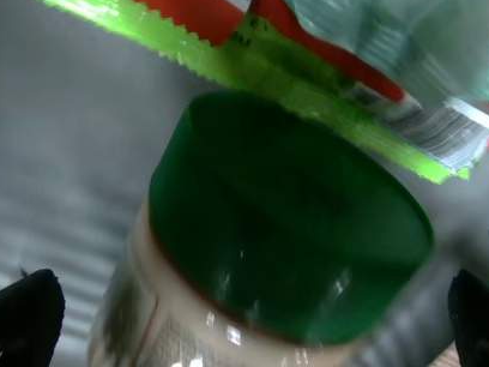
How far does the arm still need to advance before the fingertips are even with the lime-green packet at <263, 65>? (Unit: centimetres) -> approximately 3.4cm
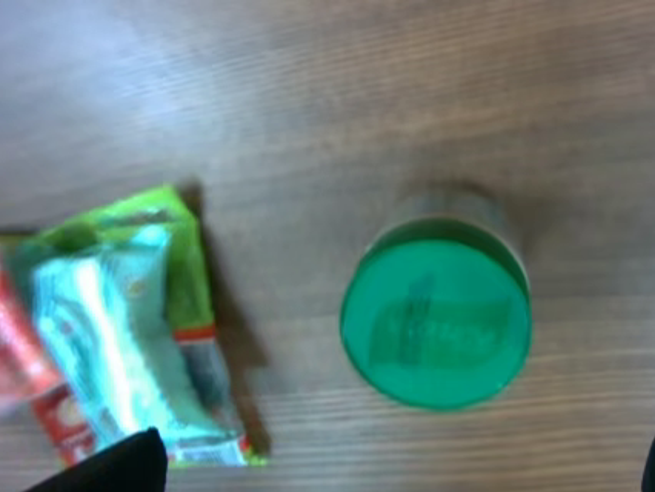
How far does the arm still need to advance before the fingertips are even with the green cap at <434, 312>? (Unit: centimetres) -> approximately 7.1cm
